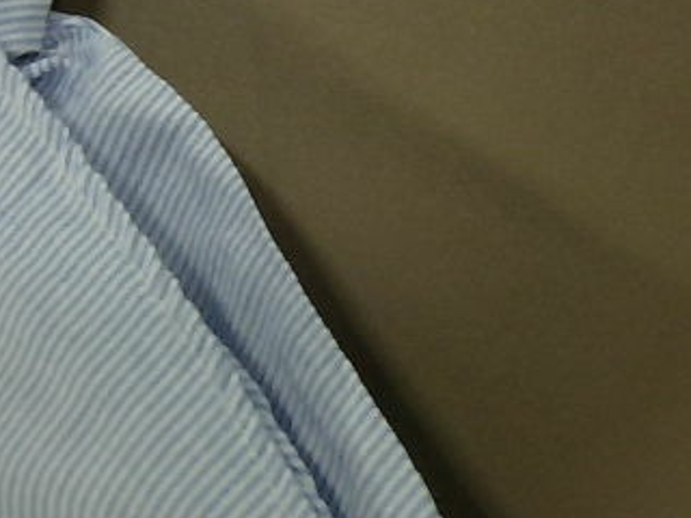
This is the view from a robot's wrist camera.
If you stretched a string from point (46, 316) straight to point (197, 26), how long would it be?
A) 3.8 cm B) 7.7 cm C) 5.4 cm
B
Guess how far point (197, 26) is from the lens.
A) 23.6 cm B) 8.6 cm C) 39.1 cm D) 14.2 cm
A
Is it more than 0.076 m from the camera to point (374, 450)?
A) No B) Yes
B
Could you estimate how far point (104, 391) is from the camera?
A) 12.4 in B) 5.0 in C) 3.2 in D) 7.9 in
D
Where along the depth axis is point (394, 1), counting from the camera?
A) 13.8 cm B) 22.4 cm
B
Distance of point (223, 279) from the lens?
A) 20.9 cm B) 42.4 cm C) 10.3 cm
A
